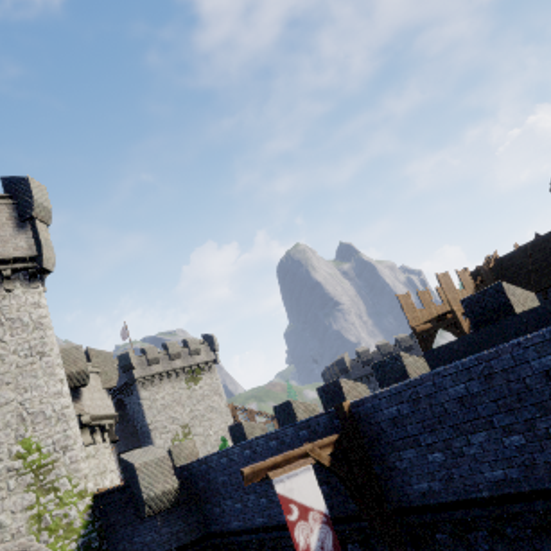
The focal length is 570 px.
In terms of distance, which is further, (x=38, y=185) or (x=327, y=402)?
(x=38, y=185)

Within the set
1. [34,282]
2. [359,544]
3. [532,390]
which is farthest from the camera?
[34,282]

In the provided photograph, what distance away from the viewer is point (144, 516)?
19045 mm

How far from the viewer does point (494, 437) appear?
37.2 ft

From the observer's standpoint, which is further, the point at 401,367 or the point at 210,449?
the point at 210,449

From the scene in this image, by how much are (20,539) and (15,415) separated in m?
4.09

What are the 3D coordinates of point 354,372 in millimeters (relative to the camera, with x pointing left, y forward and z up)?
(-8852, 67936, -11485)

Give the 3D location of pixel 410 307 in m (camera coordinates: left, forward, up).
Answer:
(-7.99, 35.90, -2.06)

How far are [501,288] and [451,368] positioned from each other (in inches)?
181

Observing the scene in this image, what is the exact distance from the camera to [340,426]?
14.5m

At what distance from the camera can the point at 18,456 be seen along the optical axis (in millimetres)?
18911

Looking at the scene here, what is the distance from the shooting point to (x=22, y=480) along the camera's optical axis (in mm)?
18676

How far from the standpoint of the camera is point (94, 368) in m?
27.4

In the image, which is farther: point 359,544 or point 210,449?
point 210,449

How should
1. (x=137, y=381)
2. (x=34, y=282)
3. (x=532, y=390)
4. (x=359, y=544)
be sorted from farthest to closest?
(x=137, y=381), (x=34, y=282), (x=359, y=544), (x=532, y=390)

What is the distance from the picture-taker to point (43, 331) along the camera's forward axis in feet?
69.7

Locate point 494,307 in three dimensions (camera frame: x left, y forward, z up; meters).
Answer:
(-5.68, 15.78, -0.90)

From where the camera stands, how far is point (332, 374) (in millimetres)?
72481

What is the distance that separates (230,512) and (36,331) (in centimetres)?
980

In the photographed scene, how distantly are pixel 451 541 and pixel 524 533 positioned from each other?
185 centimetres

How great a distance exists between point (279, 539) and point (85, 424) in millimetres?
11133

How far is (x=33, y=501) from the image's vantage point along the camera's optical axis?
18.6m

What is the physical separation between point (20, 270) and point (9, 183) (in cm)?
377
